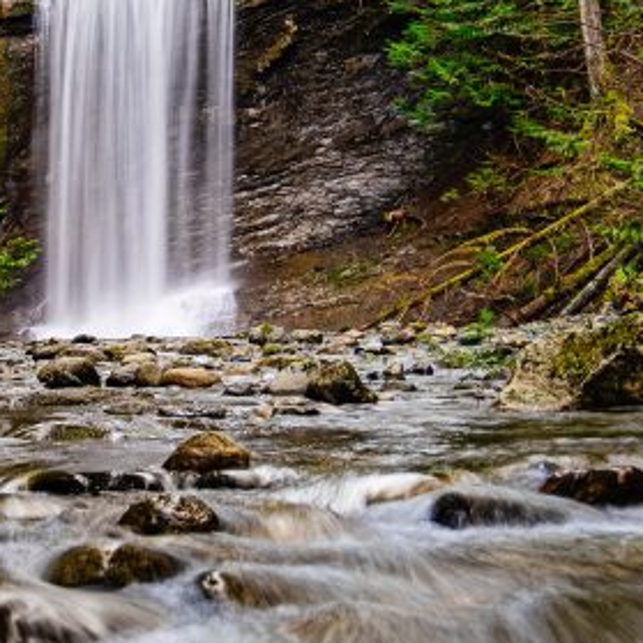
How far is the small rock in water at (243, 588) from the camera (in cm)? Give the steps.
Opposite edges: (193, 580), (294, 596)
Real span ~ 34.4 cm
Span in pixels = sqrt((294 - 193)**2 + (596 - 580)**2) = 102 px
Focal length ~ 920 px
Distance from the camera = focal length * real span / span in pixels = 920 * 34.4 / 102 = 310.3 cm
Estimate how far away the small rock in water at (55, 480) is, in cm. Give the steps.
Opposite edges: (25, 482), (89, 482)
Real span ~ 29.8 cm
Span in pixels = 89 - 25 = 64 px
Distance from the camera = focal length * real span / span in pixels = 920 * 29.8 / 64 = 428.4 cm
